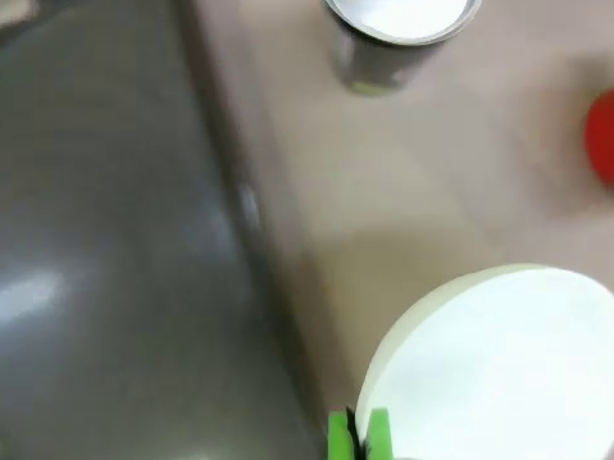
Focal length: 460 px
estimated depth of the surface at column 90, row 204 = 24 centimetres.
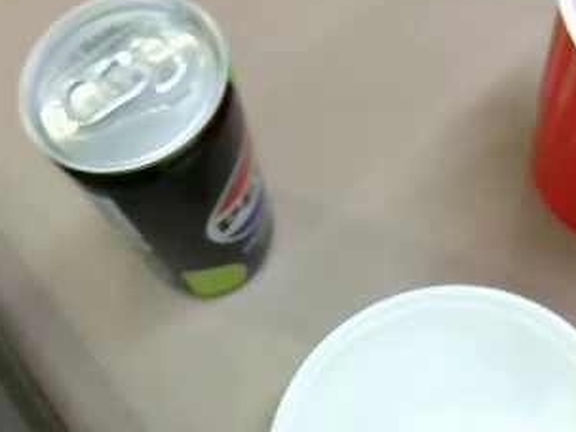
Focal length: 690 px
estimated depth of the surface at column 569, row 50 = 19 centimetres.
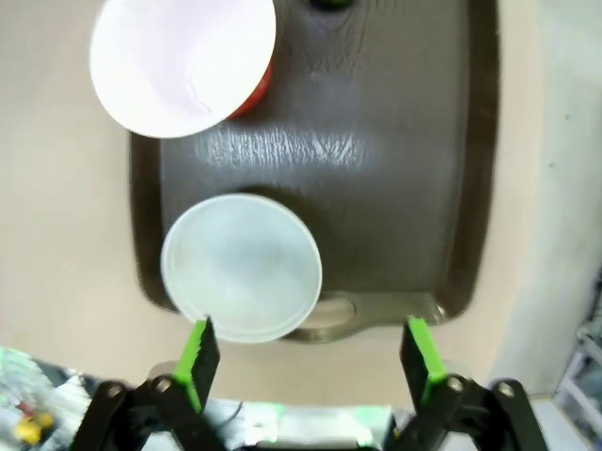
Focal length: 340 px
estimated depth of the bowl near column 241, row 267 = 27 centimetres.
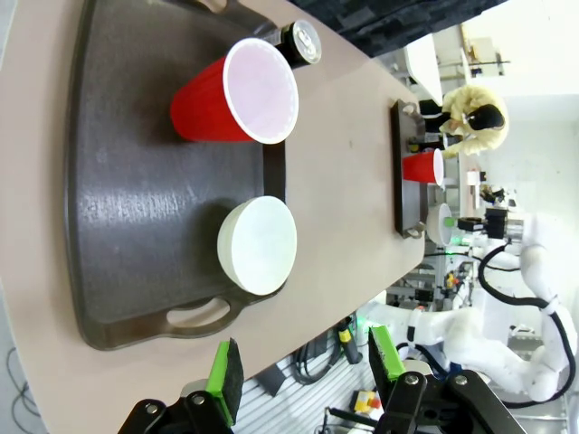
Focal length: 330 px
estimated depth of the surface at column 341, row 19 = 59 centimetres.
